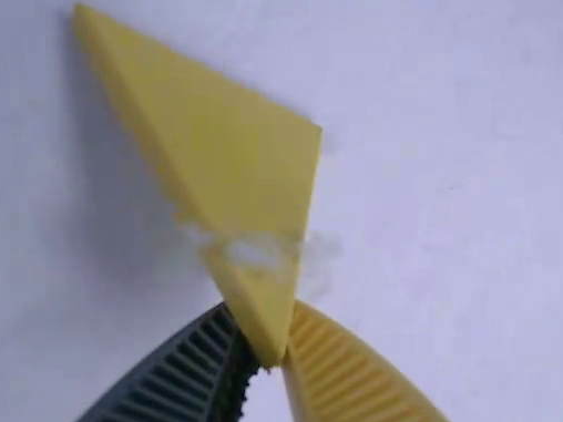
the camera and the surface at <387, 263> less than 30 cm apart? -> Yep.
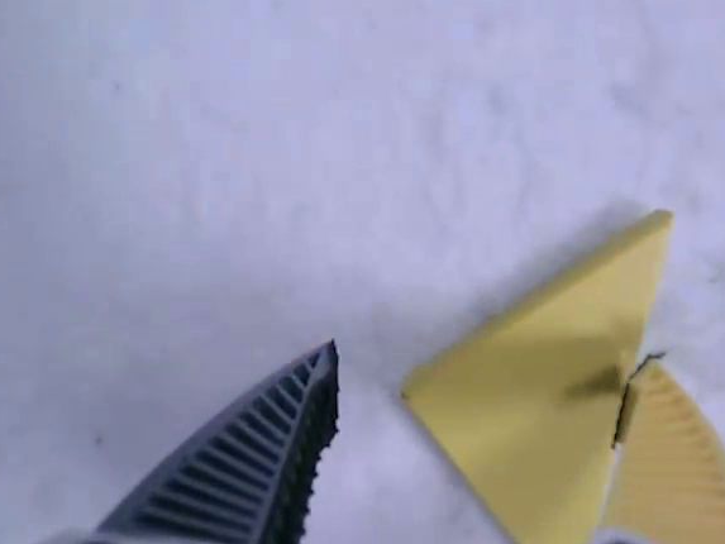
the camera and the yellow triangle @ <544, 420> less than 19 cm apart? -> Yep.
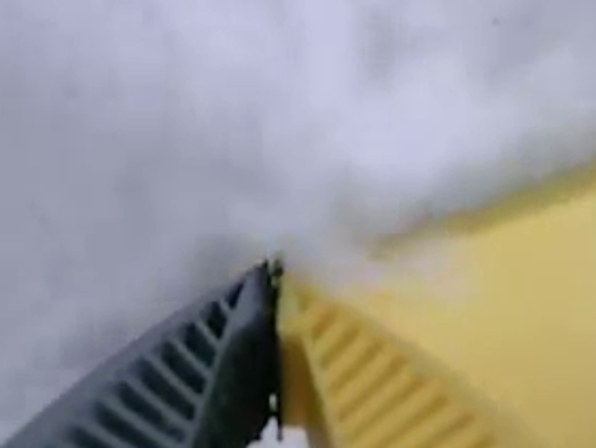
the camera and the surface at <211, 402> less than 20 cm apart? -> Yep.
